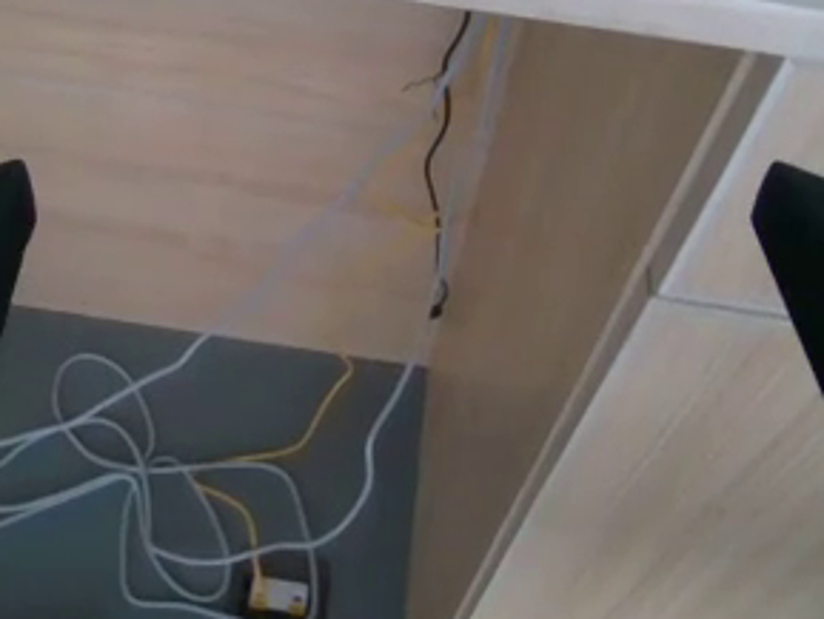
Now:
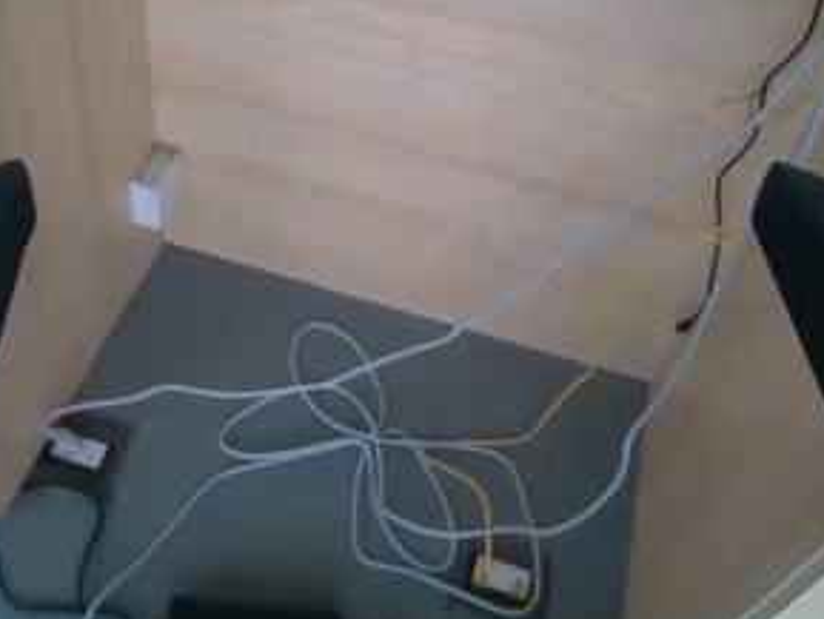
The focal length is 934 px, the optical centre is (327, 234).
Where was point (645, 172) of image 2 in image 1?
[362, 166]
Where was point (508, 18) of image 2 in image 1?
[181, 25]
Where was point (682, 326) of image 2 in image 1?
[435, 312]
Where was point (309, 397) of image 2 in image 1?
[72, 435]
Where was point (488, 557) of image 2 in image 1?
[261, 578]
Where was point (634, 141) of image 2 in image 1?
[341, 136]
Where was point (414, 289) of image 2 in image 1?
[176, 307]
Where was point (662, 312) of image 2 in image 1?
[412, 300]
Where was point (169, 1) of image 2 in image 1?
out of view
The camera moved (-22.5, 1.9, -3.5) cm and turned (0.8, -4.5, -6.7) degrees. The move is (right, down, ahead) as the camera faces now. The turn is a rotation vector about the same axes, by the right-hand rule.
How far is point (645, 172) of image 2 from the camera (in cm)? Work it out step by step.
In image 1: (362, 166)
Lens distortion: small
Without the rotation = (362, 166) rotated by (-0.8, 4.5, 6.7) degrees = (443, 188)
Disparity in x = 443 - 645 = -202 px
Pixels from centre = 443 - 327 = 116 px
Depth = (focal length * move right - pixels from centre * move ahead) / disparity = (934 * (-22.5) - 116 * (-3.5)) / (-202) = (-21015 - (-406)) / (-202) = -20609 / (-202) = 102.0 cm
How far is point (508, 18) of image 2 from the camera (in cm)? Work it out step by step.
In image 1: (181, 25)
Lens distortion: small
Without the rotation = (181, 25) rotated by (-0.8, 4.5, 6.7) degrees = (280, 29)
Disparity in x = 280 - 508 = -228 px
Pixels from centre = 280 - 327 = -47 px
Depth = (focal length * move right - pixels from centre * move ahead) / disparity = (934 * (-22.5) - (-47) * (-3.5)) / (-228) = (-21015 - 164.5) / (-228) = -21179.5 / (-228) = 92.9 cm
